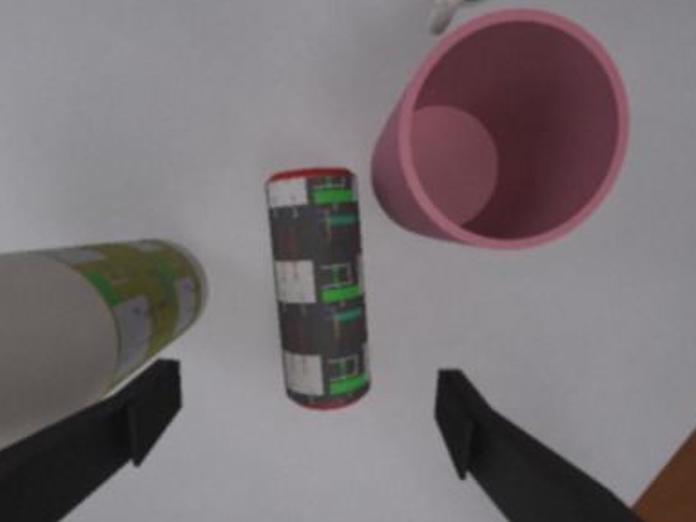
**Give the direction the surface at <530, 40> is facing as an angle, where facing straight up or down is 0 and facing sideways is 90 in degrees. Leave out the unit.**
90

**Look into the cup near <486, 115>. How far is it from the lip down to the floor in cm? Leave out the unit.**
10.2

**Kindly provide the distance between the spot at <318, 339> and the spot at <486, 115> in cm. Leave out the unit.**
16.6

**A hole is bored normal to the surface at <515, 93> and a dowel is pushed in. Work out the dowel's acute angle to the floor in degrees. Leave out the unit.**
1

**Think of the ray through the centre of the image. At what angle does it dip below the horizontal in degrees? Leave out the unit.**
83

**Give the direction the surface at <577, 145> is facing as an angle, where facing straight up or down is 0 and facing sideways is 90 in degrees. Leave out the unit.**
90

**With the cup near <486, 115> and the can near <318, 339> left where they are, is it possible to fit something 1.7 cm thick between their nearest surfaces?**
no

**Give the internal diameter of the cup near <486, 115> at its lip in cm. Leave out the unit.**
8.1

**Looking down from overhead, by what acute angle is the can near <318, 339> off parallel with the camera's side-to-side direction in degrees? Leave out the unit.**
86

